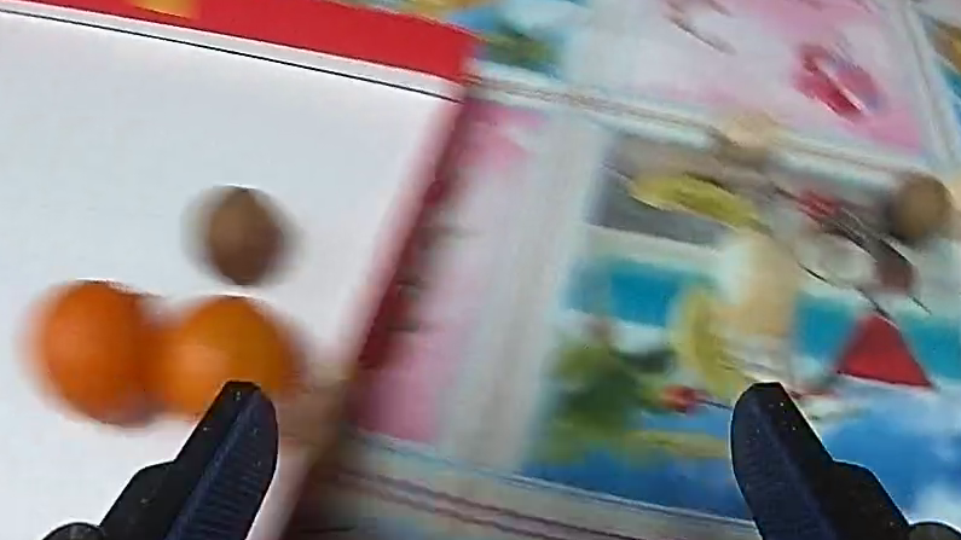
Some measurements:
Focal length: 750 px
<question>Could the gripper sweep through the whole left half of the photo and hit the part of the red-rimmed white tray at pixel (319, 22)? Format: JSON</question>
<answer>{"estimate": "yes"}</answer>
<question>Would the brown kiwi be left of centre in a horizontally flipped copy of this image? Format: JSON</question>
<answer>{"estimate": "no"}</answer>
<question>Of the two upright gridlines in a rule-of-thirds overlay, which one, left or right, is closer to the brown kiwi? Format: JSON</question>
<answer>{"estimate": "left"}</answer>
